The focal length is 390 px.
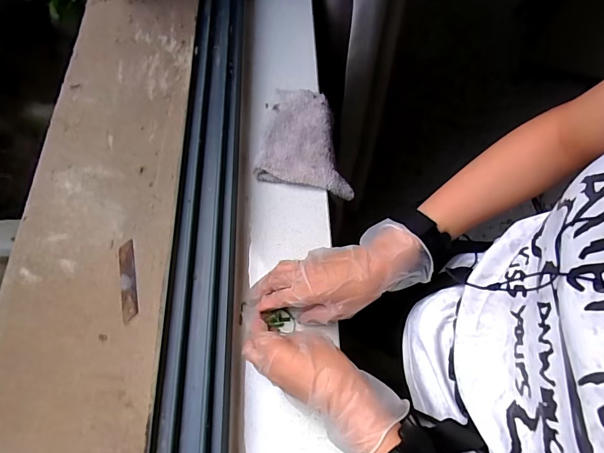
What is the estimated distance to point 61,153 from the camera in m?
0.565

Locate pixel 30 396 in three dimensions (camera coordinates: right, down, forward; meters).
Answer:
(-0.295, 0.185, 0.433)

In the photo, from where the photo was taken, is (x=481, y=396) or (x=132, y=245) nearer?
(x=481, y=396)

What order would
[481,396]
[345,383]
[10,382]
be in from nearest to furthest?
[481,396], [345,383], [10,382]

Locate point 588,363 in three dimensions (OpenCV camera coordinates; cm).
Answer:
(14.2, 6.8, 18.8)

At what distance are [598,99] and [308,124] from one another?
329 millimetres

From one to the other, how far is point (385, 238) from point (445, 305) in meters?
0.087

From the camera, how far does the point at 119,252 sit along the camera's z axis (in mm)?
497

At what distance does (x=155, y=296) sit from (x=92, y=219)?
15.0 centimetres

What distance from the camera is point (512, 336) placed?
0.921ft

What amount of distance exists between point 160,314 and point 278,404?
0.173m

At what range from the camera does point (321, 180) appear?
0.504m

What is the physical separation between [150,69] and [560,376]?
67.4 cm

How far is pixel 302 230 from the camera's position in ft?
1.595

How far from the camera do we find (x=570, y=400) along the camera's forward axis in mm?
198

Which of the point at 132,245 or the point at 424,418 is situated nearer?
the point at 424,418

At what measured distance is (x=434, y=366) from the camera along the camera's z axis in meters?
0.357

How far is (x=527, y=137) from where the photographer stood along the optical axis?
36.5 centimetres

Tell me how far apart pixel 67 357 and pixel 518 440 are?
1.490 ft

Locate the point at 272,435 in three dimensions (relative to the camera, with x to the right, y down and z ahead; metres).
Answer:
(-0.029, 0.209, 0.389)

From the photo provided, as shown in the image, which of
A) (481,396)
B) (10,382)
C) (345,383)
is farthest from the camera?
(10,382)

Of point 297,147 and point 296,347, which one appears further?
point 297,147

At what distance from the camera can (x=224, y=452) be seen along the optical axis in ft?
1.246
